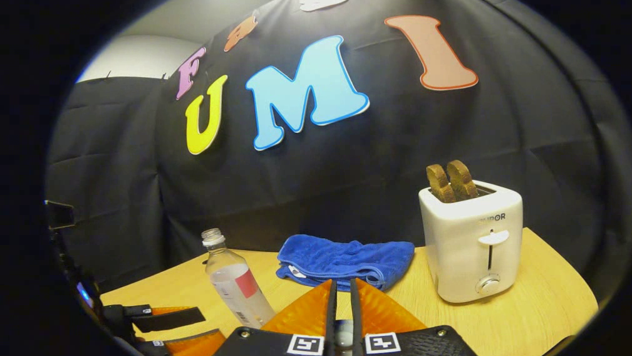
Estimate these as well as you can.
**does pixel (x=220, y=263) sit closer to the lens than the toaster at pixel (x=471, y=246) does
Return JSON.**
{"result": false}

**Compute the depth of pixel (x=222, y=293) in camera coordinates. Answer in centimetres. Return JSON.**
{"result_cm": 18.5}

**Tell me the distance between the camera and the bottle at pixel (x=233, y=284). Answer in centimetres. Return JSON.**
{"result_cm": 18.8}

